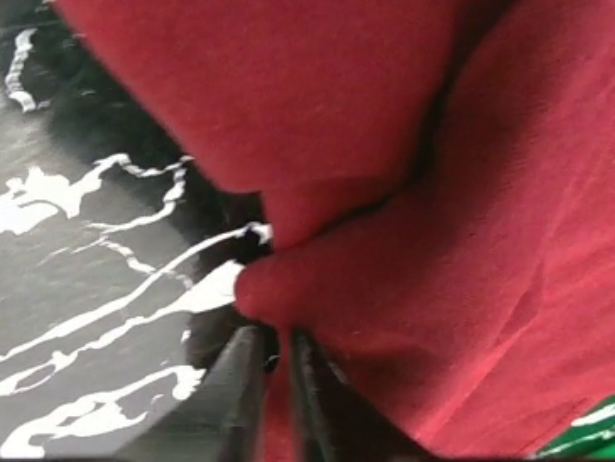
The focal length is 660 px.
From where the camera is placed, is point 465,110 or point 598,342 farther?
point 598,342

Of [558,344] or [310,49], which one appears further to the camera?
[558,344]

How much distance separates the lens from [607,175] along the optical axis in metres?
0.14

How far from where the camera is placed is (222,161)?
0.10 metres

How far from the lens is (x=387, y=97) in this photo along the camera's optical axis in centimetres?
9.8

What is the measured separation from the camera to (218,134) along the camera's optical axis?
0.09 meters

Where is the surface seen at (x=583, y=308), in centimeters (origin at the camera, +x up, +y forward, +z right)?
(-2.2, 19.2, 7.9)

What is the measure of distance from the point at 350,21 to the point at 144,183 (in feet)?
0.17

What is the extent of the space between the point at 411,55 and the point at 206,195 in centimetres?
5.0

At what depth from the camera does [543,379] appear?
221 mm

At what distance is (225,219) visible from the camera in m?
0.13

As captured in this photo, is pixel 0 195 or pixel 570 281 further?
pixel 570 281

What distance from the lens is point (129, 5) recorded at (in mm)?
75

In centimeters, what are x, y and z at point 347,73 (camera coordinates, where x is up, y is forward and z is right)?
(2.1, 9.2, 0.5)

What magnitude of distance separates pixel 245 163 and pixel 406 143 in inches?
1.06

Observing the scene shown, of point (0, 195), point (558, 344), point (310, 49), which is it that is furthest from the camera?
point (558, 344)

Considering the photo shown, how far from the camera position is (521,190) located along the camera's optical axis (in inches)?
4.43

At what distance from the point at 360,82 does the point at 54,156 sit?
52 mm

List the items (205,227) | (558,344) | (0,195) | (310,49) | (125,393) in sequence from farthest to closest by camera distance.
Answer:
(558,344)
(125,393)
(205,227)
(0,195)
(310,49)

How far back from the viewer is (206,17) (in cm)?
7.9

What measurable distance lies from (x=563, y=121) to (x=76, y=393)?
0.13 m

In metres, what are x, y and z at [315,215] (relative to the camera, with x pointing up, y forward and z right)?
(0.003, 0.122, 0.001)

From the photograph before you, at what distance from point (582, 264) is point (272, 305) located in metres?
0.08
